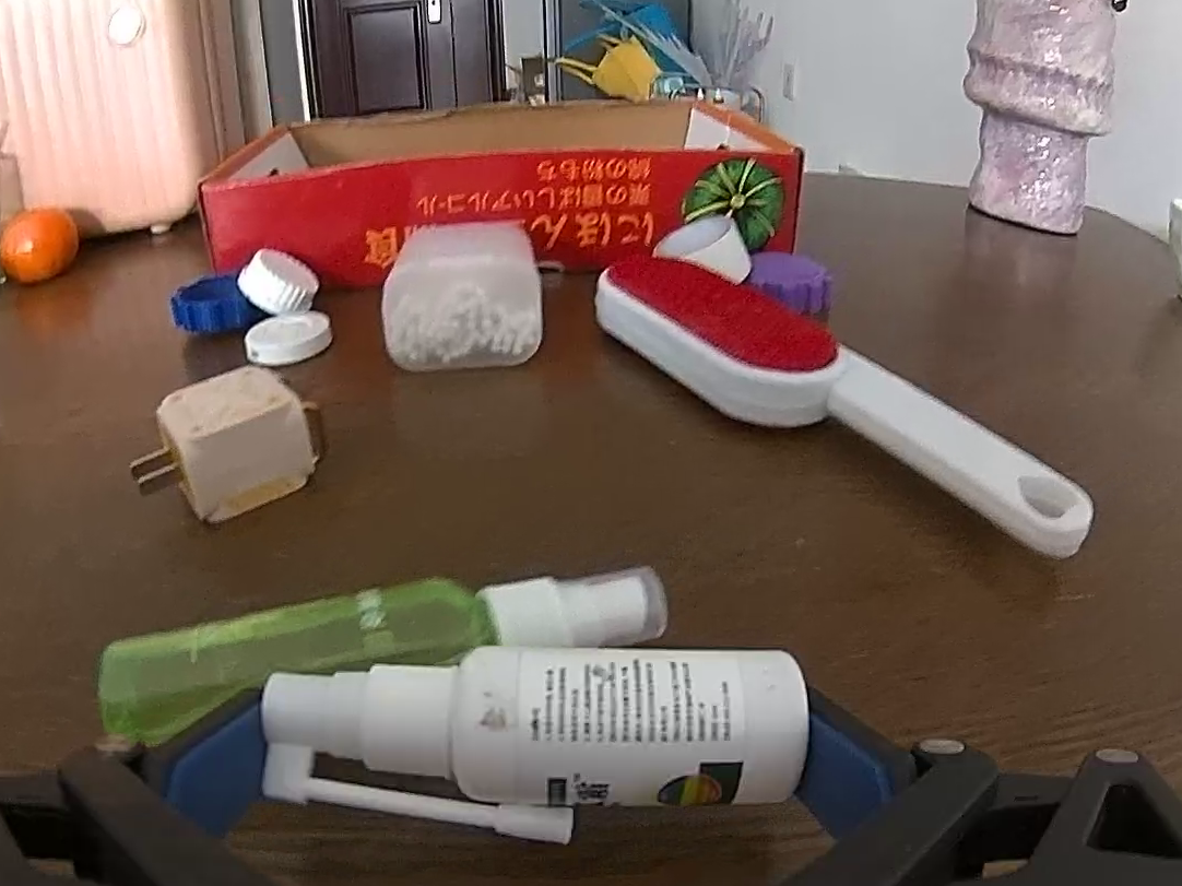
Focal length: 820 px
If a torch held at the camera lights two identical objects, which ends up lit more weakly, the beige plug adapter or the white spray bottle near [616, 724]? Answer: the beige plug adapter
If a scanner moves across this frame left to right, which of the vase or the beige plug adapter gets scanned earlier? Answer: the beige plug adapter
Scanning the photo from top to bottom, do you reach the green spray bottle near [310, 648] after the vase? Answer: yes
Once the image is turned upside down by a half-turn rotation, is the vase on the right or left of the green spray bottle near [310, 648]? Answer: left
In this frame rotated by 180 degrees, is the white spray bottle near [616, 724] to the left or right of the green spray bottle near [310, 648]? Answer: left
Which of the two gets the smaller horizontal pixel coordinate, the white spray bottle near [616, 724] or the beige plug adapter? Answer: the beige plug adapter
